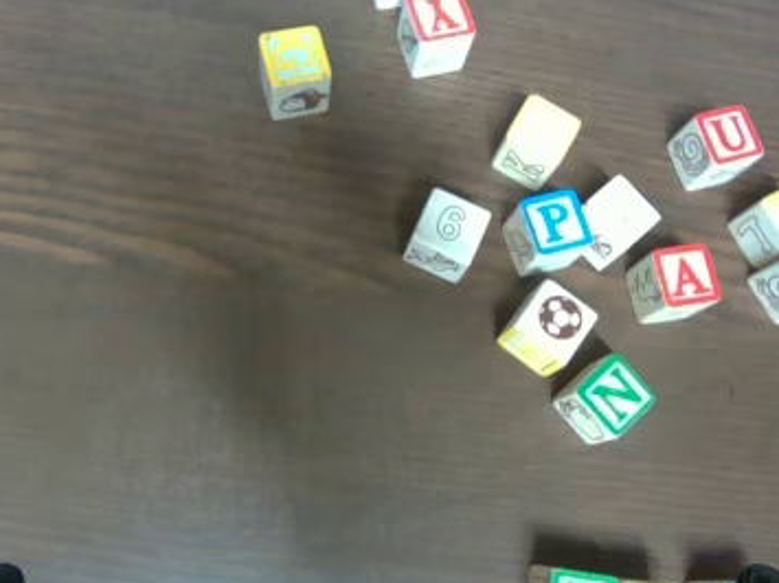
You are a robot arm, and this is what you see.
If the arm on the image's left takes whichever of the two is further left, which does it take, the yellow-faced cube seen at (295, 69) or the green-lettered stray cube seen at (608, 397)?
The yellow-faced cube.
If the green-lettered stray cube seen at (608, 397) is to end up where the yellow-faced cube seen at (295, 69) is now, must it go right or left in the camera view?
Left.
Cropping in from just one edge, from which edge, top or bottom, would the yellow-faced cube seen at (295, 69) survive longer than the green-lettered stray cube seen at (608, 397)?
Bottom.
